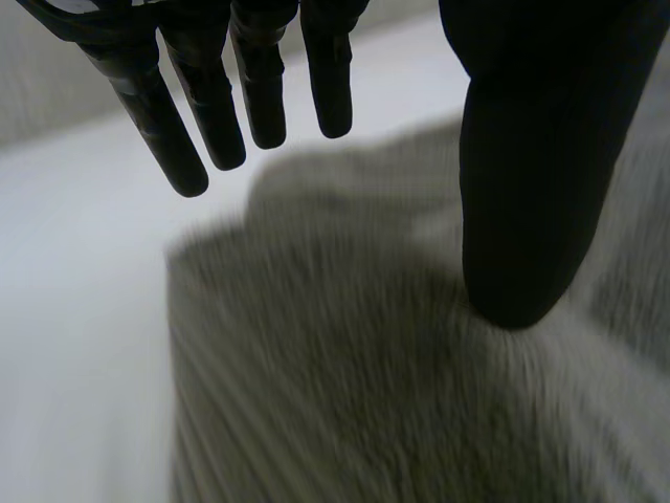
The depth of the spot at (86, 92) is 523 millimetres.
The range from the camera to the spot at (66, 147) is 484 millimetres.
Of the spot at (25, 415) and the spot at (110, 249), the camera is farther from the spot at (110, 249).
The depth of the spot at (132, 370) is 266 millimetres.
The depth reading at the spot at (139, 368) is 266 millimetres.
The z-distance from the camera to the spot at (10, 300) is 309 millimetres.
